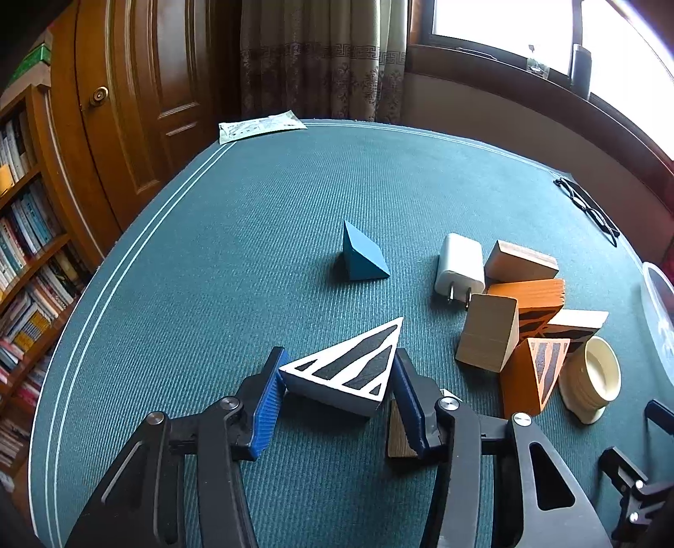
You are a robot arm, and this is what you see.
Prompt: Give the depth of the green table mat @ x=253, y=253 relative to the camera. In meters, please. Digits only.
Response: 0.178

Prompt: What's the depth to the white charger @ x=459, y=266? In meters, please. Digits only.
Response: 0.146

Prompt: the depth at the paper packet @ x=261, y=127? In meters, please. Digits only.
Response: 0.368

Prompt: Can you tell if the blue wedge @ x=362, y=257 is more than 0.3 m away from the camera? Reply YES or NO.
Response: NO.

Prompt: what depth is the point at x=488, y=311 at
In meters, please. Digits only.
Response: 0.120

Prompt: Which is nearest the camera out of the point at x=337, y=116 and the point at x=295, y=148?
Response: point at x=295, y=148

Prompt: How far off is the point at x=447, y=95 from whoever took this picture? In meters, please. Digits only.
Response: 0.594

